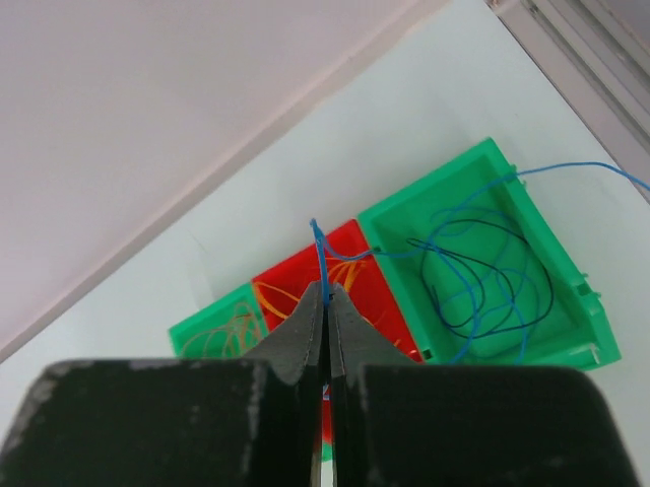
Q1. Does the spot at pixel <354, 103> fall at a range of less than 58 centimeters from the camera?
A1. Yes

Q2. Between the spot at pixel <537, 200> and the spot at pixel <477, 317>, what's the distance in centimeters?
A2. My estimate is 11.5 centimeters.

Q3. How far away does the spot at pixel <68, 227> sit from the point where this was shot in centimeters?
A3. The camera is 50.9 centimeters from the spot at pixel <68, 227>.

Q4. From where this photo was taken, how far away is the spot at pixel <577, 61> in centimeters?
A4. Maybe 35.9 centimeters.

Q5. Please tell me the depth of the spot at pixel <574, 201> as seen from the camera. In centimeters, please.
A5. It's roughly 33.4 centimeters from the lens.

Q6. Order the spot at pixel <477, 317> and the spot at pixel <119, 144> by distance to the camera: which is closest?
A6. The spot at pixel <477, 317> is nearer.

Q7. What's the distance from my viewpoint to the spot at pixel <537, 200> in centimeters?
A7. I'd estimate 34.6 centimeters.

